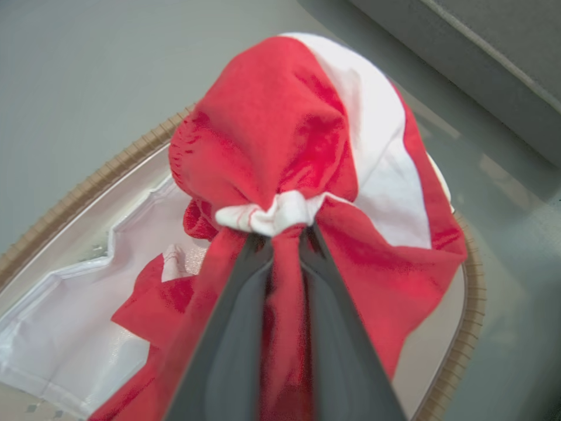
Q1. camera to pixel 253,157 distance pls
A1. 3.9 in

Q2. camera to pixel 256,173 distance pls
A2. 3.9 in

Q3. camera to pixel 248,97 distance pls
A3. 4.1 in

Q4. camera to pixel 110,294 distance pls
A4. 8.2 in

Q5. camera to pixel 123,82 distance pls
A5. 13.6 in

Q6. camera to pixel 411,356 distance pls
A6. 8.0 in

